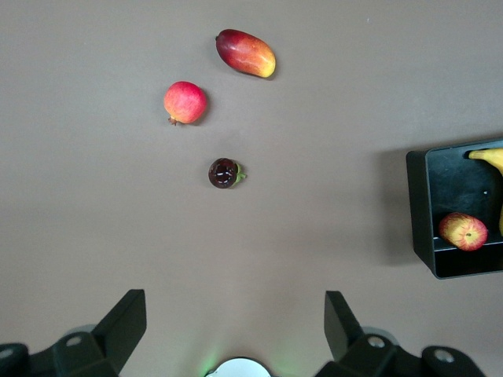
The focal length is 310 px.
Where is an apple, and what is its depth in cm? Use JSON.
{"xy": [464, 231], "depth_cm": 57.4}
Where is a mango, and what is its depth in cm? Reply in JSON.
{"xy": [245, 53], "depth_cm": 55.7}
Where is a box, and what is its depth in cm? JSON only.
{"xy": [420, 213], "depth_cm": 58.2}
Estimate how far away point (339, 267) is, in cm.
66.8
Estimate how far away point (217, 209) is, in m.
0.665
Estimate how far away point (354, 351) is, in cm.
10.0
